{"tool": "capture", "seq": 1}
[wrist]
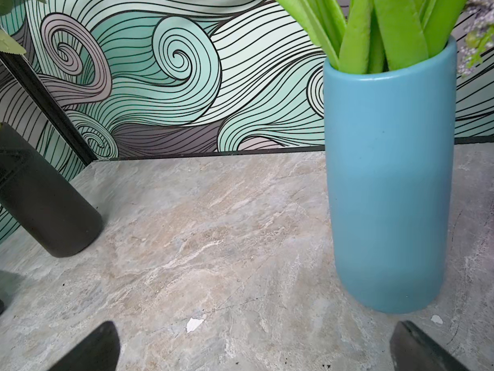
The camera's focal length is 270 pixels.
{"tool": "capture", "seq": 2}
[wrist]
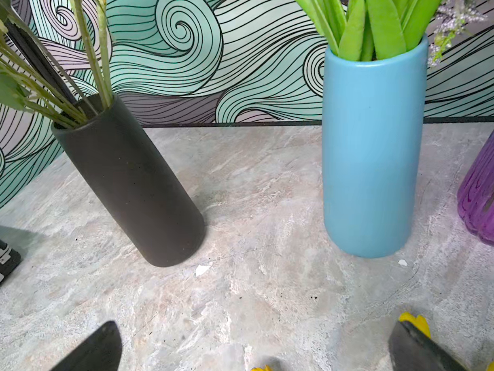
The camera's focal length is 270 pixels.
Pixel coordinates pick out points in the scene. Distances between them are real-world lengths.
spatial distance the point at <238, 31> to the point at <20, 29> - 35 centimeters
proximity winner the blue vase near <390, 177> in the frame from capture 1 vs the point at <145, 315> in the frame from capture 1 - the blue vase near <390, 177> in the frame from capture 1
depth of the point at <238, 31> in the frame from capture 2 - 51 centimeters
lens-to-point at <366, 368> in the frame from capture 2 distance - 25 centimeters
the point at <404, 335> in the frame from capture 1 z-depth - 9 centimeters
